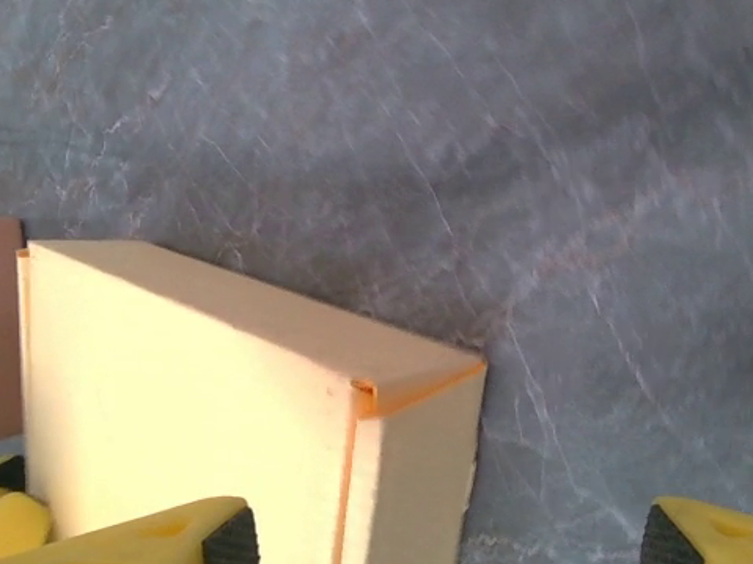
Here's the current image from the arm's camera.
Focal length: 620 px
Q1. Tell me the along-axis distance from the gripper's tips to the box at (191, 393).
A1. Roughly 0.052 m.

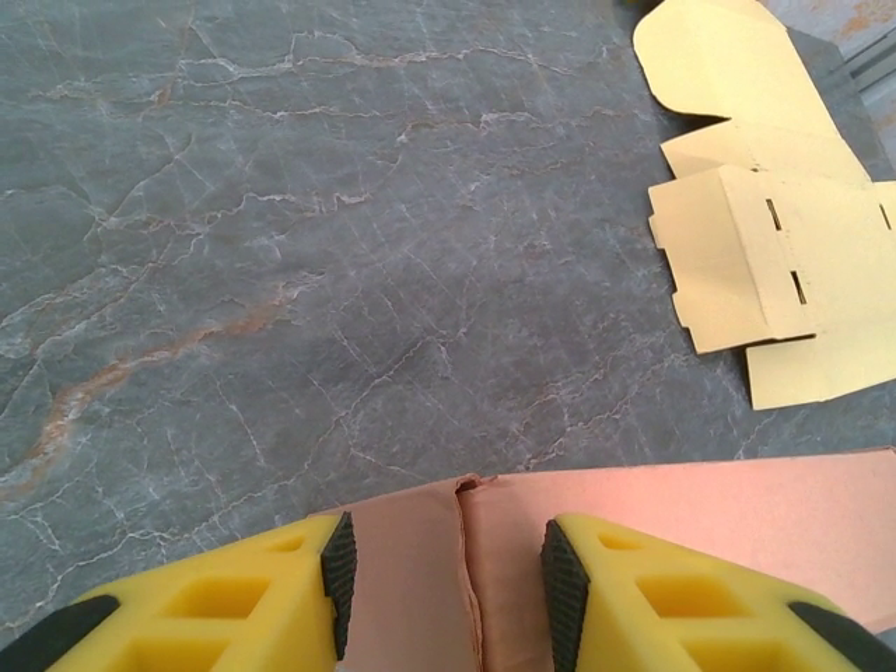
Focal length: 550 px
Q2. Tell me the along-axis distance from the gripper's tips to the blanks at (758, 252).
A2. Roughly 0.220 m.

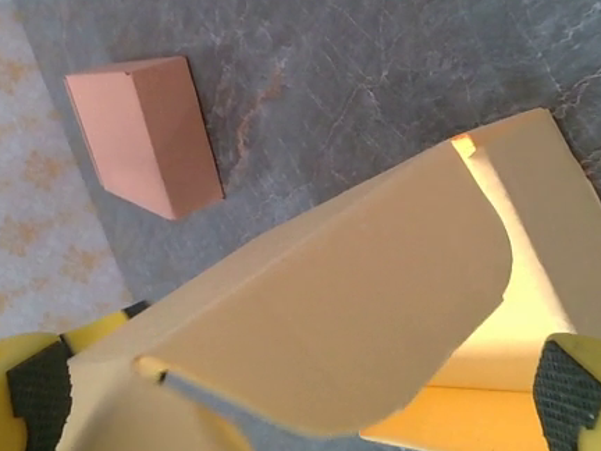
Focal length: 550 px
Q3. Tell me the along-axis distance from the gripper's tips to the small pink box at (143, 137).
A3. Roughly 0.249 m.

